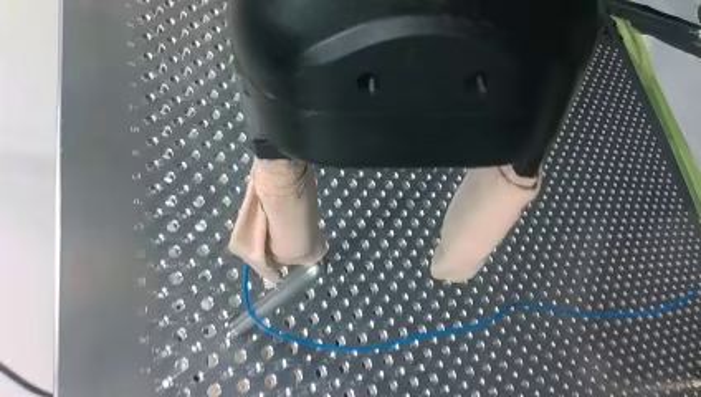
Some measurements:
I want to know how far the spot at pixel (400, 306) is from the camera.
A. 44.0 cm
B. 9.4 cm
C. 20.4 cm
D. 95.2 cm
A.

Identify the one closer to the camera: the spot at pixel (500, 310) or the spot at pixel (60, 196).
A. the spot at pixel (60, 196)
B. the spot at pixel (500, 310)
A.

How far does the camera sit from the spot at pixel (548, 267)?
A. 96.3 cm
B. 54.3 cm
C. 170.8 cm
B.

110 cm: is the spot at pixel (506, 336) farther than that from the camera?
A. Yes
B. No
B.

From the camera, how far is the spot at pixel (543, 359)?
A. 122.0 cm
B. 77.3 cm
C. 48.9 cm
C.

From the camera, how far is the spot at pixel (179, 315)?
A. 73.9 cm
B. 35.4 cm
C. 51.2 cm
B.

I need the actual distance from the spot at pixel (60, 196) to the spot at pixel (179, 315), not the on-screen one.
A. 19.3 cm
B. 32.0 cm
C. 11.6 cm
C.

